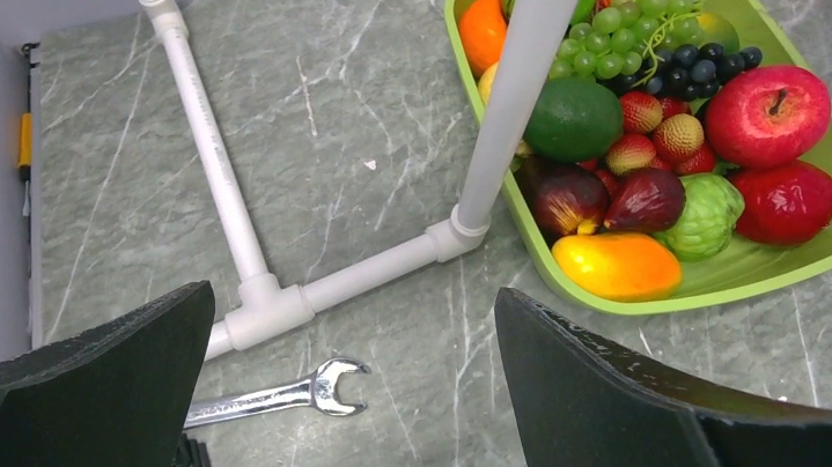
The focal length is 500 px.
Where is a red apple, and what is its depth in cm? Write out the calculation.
Position in the image: (767, 116)
Endpoints: (752, 69), (784, 163)
Apparent span = √((784 - 752)² + (163 - 69)²) = 99 px
True span ≈ 7.5 cm
Depth = focal length × true span / apparent span = 500 × 7.5 / 99 = 37.9 cm
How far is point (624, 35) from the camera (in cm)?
38.9
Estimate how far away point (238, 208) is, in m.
0.448
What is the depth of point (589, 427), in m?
0.085
